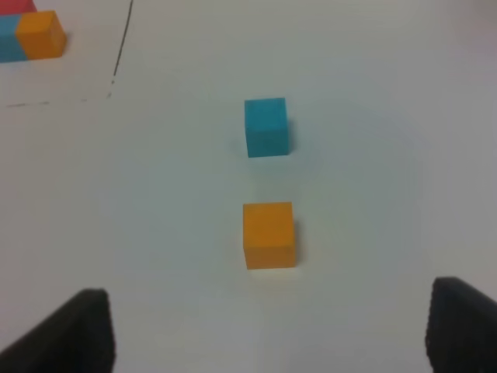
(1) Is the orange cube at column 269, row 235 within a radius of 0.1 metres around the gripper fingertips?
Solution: No
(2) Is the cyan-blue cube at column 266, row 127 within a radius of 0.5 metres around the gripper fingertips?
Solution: Yes
